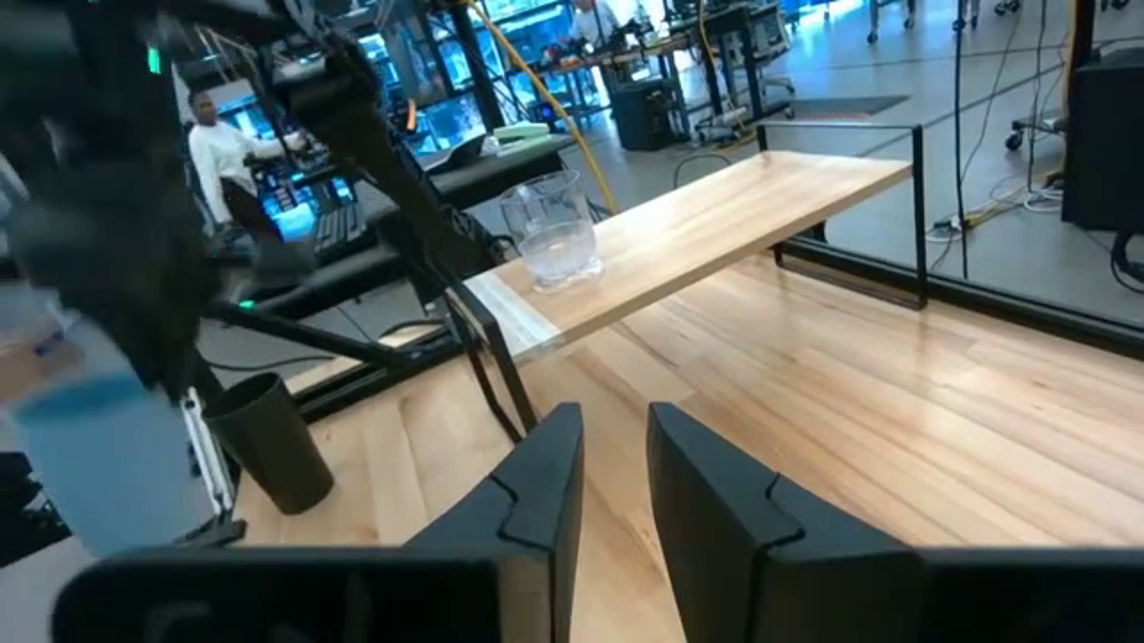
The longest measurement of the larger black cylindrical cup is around 14.1 cm.
